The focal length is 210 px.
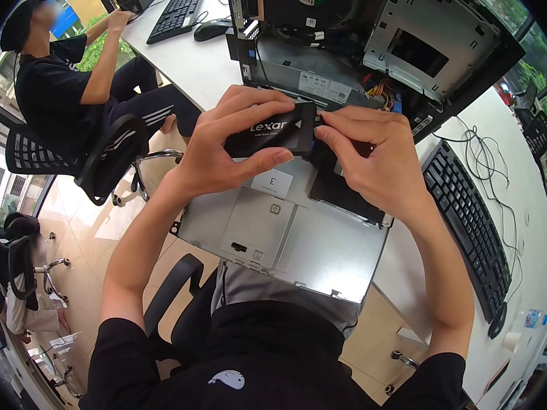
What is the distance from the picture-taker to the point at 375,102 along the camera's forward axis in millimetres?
252

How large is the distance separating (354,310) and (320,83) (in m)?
0.519

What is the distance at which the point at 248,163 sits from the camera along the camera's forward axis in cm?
19.3

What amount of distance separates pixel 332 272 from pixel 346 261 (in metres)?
0.025

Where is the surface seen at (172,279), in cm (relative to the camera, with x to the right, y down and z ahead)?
(-24.0, 17.8, 43.6)

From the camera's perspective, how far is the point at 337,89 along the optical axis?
0.263 metres

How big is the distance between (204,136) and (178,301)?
61.6cm

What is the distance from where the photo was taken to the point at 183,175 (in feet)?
0.657

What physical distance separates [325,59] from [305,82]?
2.07 inches

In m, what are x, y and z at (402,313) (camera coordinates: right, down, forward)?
(0.213, 0.178, 0.262)

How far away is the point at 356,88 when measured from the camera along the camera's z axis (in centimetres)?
24.8

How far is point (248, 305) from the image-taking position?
0.453 metres

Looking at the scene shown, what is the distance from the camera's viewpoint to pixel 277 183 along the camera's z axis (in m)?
0.290

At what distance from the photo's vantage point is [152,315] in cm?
40.5

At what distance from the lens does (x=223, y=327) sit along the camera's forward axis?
1.341 feet

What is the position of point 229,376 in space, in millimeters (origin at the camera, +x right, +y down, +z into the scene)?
(-56, 223, 200)
